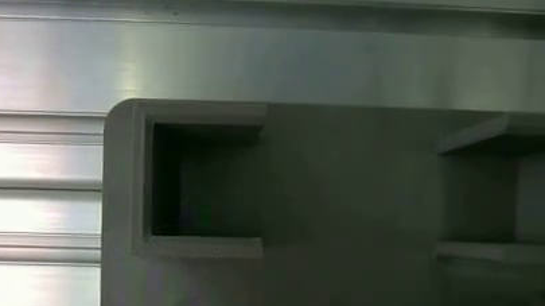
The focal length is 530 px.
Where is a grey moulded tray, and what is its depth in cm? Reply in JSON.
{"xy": [534, 185], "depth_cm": 16.2}
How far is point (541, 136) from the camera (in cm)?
13.8
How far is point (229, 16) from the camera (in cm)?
17.5
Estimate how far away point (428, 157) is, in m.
0.17
